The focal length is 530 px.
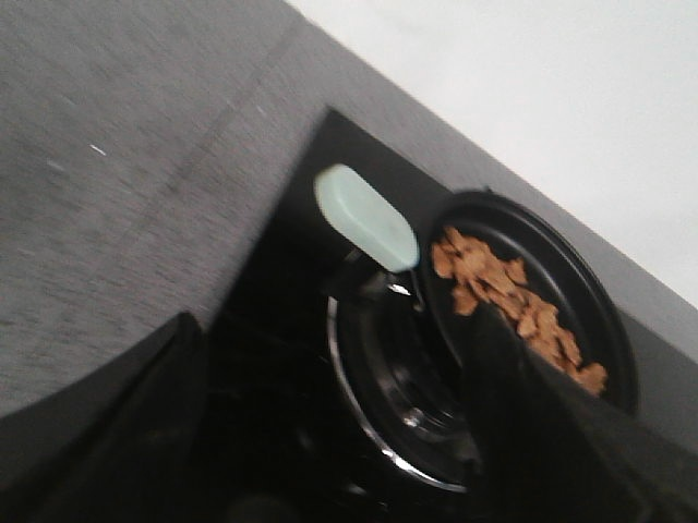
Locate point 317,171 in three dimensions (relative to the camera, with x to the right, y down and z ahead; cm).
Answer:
(-2.4, -4.9, 39.9)

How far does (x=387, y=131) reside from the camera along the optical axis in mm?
478

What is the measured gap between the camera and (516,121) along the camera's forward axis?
0.533 meters

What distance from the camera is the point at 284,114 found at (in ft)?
1.351

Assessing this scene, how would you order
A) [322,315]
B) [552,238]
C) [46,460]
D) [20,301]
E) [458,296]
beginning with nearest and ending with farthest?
[46,460] < [20,301] < [458,296] < [322,315] < [552,238]

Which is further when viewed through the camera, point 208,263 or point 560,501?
point 208,263

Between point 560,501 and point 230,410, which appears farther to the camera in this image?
point 230,410

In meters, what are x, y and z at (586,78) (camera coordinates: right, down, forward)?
(0.213, -0.143, 0.487)

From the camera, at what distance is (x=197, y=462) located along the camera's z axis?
0.816 feet

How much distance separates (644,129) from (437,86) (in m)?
0.197

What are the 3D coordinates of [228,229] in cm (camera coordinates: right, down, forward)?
(-7.5, -0.5, 32.8)

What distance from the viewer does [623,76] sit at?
477mm

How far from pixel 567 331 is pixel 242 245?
8.60 inches

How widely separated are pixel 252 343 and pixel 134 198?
0.346ft

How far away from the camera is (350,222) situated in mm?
216

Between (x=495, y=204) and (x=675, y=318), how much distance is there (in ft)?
1.310

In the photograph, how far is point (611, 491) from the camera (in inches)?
2.64

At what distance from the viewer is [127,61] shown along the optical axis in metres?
0.353

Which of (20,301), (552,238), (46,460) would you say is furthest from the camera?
(552,238)

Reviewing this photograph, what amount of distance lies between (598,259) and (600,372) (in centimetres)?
27.6

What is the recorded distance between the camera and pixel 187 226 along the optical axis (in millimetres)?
313

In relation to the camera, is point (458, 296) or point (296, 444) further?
point (458, 296)

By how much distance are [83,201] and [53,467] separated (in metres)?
0.252
